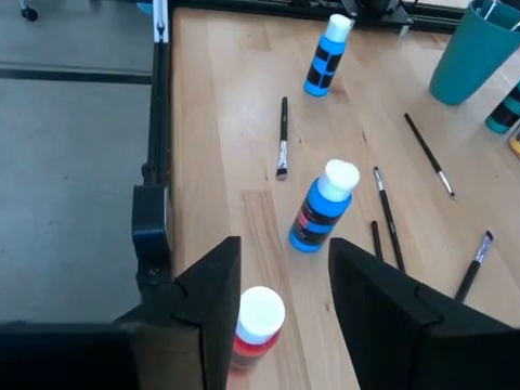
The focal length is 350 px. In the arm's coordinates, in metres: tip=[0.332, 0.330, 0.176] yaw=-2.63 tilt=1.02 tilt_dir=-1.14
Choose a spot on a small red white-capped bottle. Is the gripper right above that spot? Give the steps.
Small red white-capped bottle: at (261, 308)
Spot straight below the gripper: (252, 339)
Gap right in the picture ≈ 0.003 m
Gap up in the picture ≈ 0.014 m
Picture right, in the arm's axes = (cos(yaw), sin(yaw)) = (cos(-2.63), sin(-2.63)) = (-0.872, -0.490)
Picture up, in the arm's axes = (-sin(yaw), cos(yaw)) = (0.490, -0.872)
Move = gap right × picture right + gap up × picture up = 0.003 × (-0.872, -0.490) + 0.014 × (0.490, -0.872) = (0.004, -0.014) m
New position = tip + move = (0.332, 0.330) + (0.004, -0.014) = (0.336, 0.316) m
Length of the move = √(0.004² + (-0.014)²) = 0.015 m
Lined up (within 0.02 m)? 0.015 < 0.02, so yes
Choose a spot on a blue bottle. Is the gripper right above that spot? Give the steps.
Blue bottle: at (328, 196)
Spot straight below the gripper: (252, 339)
Gap right in the picture ≈ 0.059 m
Gap up in the picture ≈ 0.110 m
Picture right, in the arm's axes = (cos(yaw), sin(yaw)) = (cos(-2.63), sin(-2.63)) = (-0.872, -0.490)
Picture up, in the arm's axes = (-sin(yaw), cos(yaw)) = (0.490, -0.872)
Move = gap right × picture right + gap up × picture up = 0.059 × (-0.872, -0.490) + 0.110 × (0.490, -0.872) = (0.002, -0.125) m
New position = tip + move = (0.332, 0.330) + (0.002, -0.125) = (0.334, 0.205) m
Length of the move = √(0.002² + (-0.125)²) = 0.125 m
Lined up (within 0.02 m)? 0.125 ≥ 0.02, so no
